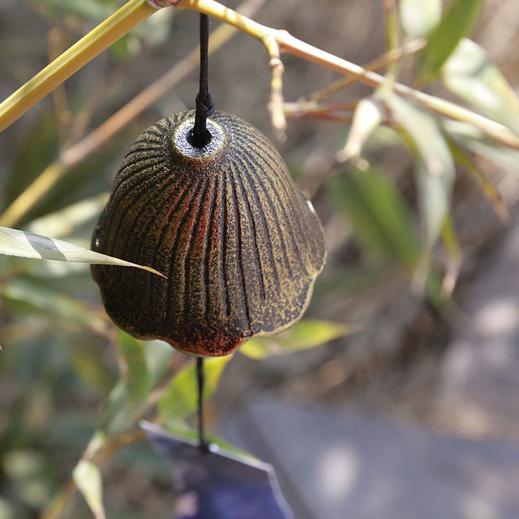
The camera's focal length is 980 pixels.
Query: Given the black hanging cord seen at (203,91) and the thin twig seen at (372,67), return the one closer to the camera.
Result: The black hanging cord
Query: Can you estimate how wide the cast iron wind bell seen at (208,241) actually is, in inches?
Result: ~2.3 inches
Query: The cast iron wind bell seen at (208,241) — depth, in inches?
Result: ~9.7 inches
